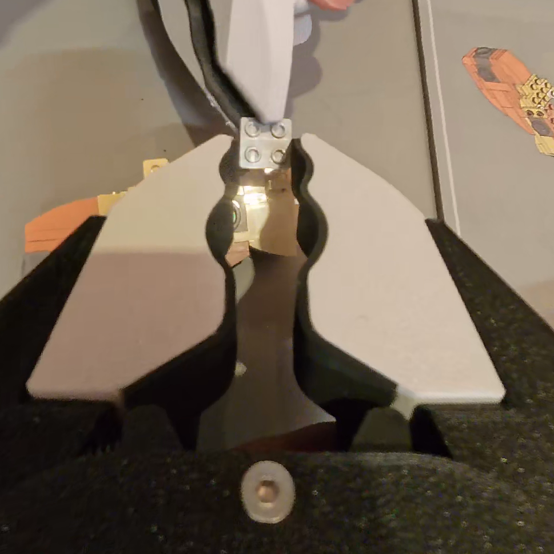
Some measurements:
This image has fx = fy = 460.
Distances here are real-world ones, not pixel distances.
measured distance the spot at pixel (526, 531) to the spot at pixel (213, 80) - 12.4 centimeters
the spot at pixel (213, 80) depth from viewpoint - 13.2 centimeters
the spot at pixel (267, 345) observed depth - 17.2 centimeters
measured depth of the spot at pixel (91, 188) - 17.9 centimeters
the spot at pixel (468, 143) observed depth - 19.6 centimeters
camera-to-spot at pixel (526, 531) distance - 5.5 centimeters
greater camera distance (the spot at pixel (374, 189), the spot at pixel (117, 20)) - The spot at pixel (117, 20)
